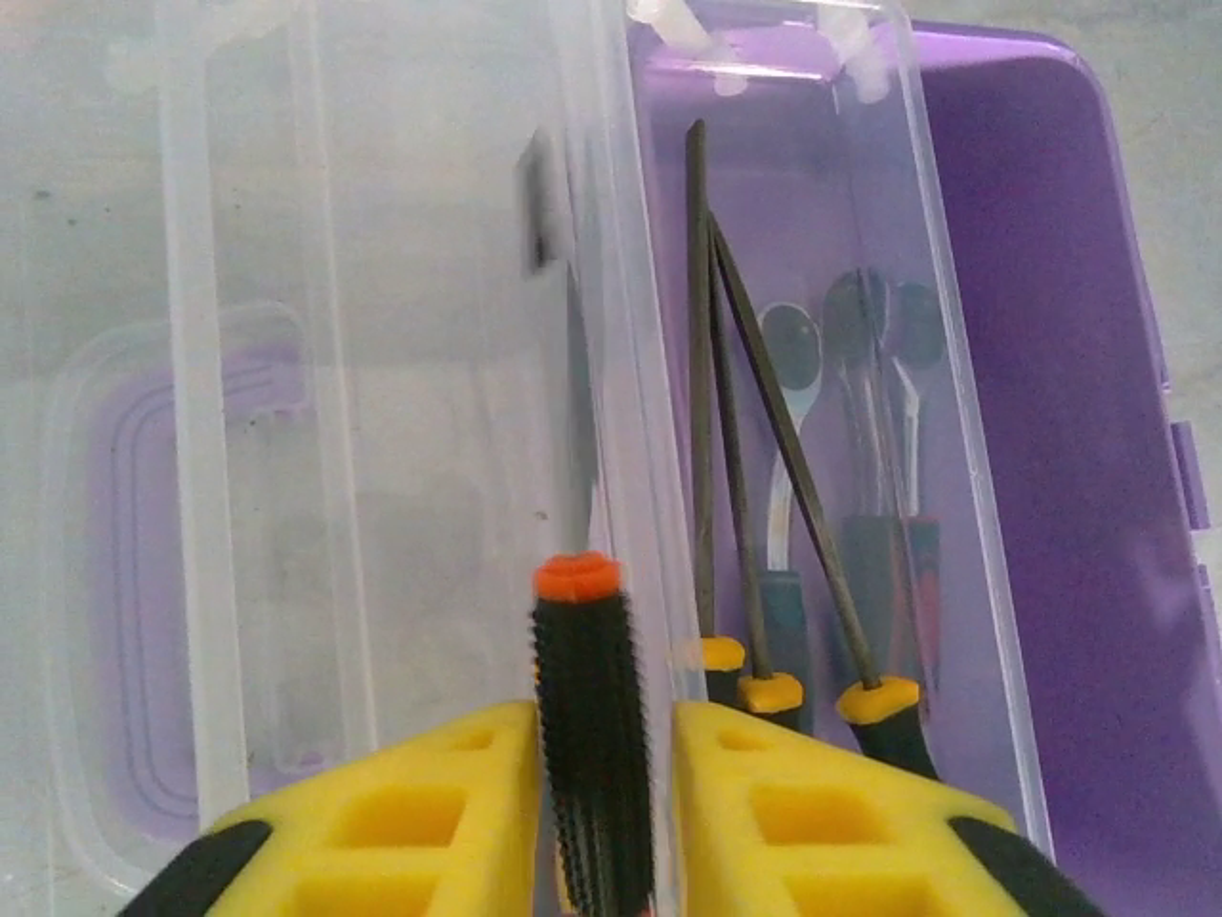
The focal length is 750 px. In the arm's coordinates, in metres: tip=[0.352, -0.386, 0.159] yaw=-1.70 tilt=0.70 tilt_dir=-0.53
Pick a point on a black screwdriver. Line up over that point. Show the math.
Black screwdriver: at (589, 669)
Where the gripper would land: (606, 744)
Offset right in the image ≈ -0.003 m
Offset up in the image ≈ 0.010 m
Image right, in the arm's axes = (cos(yaw), sin(yaw)) = (cos(-1.70), sin(-1.70)) = (-0.129, -0.992)
Image up, in the arm's axes = (-sin(yaw), cos(yaw)) = (0.992, -0.129)
Move = offset right × image right + offset up × image up = -0.003 × (-0.129, -0.992) + 0.010 × (0.992, -0.129) = (0.010, 0.002) m
Target = tip + move = (0.352, -0.386) + (0.010, 0.002) = (0.362, -0.384) m
Distance to move = √(0.010² + 0.002²) = 0.010 m
Lined up already (within 0.02 m)? 0.010 < 0.02, so yes
